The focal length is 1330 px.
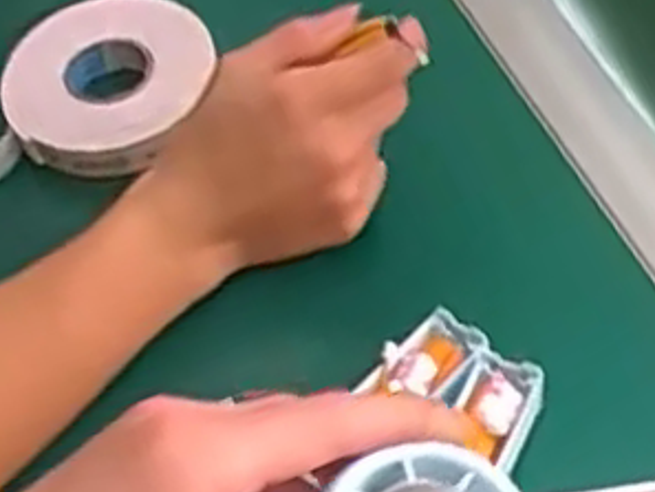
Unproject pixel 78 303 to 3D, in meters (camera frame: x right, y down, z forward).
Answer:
(-0.099, 0.023, 0.538)

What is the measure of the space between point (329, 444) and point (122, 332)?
216mm

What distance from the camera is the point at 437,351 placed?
0.51 metres

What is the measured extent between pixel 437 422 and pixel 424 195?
347 millimetres

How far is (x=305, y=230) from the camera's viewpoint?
553 millimetres

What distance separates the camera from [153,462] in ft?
1.06

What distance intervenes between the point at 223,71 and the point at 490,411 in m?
0.18

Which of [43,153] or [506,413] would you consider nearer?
[506,413]

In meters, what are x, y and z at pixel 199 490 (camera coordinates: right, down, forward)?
(-0.031, 0.059, 0.324)

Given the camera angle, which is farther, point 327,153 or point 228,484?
point 327,153

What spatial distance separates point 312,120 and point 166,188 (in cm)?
6.7

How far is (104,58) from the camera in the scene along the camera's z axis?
0.67 metres

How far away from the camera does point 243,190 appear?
55.6cm

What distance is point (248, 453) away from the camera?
12.98 inches

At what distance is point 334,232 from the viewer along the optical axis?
554 millimetres

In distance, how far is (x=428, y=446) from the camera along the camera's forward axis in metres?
0.35

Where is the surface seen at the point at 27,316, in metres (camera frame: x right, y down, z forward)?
(-0.117, 0.028, 0.531)

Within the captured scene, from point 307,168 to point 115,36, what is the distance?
0.571 feet

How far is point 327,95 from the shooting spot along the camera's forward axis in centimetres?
54.1

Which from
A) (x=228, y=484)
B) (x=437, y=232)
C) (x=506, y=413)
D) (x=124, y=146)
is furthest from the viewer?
(x=437, y=232)

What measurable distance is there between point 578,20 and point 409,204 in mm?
243

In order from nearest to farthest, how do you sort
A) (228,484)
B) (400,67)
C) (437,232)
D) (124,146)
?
(228,484) → (400,67) → (124,146) → (437,232)

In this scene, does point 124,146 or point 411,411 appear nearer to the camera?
point 411,411
